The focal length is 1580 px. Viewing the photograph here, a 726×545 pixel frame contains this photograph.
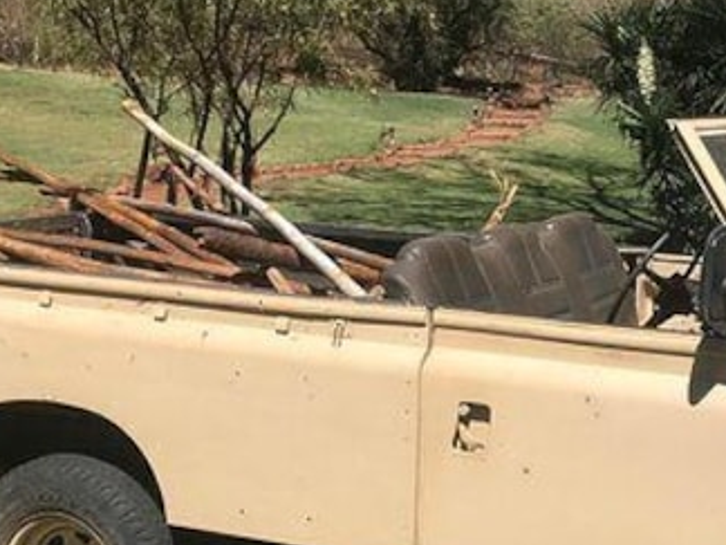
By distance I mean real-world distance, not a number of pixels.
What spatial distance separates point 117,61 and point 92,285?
363 inches

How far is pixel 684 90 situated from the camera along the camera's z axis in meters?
12.7

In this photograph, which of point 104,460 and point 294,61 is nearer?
point 104,460

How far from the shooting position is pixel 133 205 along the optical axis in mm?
5794

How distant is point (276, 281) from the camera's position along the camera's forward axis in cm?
497

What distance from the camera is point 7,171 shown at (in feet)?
19.2

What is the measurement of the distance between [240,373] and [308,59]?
36.2ft

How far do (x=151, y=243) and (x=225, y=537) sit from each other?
1364 mm

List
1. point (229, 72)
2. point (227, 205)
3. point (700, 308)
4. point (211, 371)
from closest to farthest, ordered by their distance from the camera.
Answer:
point (700, 308) < point (211, 371) < point (227, 205) < point (229, 72)

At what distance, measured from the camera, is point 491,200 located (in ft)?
64.8

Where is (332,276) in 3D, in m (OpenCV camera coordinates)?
(-0.09, 0.01, 4.73)

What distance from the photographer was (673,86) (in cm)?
1277

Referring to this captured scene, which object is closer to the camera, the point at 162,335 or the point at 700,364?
the point at 700,364

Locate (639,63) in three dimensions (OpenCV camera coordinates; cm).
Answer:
(227, -172, 1284)

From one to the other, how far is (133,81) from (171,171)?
269 inches

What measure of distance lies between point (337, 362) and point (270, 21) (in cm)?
973

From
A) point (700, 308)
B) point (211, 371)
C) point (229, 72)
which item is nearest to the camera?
point (700, 308)

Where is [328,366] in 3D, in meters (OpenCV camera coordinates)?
(-0.09, 0.25, 4.16)

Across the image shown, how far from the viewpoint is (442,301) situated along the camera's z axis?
14.6 feet

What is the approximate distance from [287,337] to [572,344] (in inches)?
31.3

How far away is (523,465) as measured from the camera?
3.91 metres

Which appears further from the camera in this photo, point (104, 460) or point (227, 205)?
point (227, 205)

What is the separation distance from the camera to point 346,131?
87.2 feet
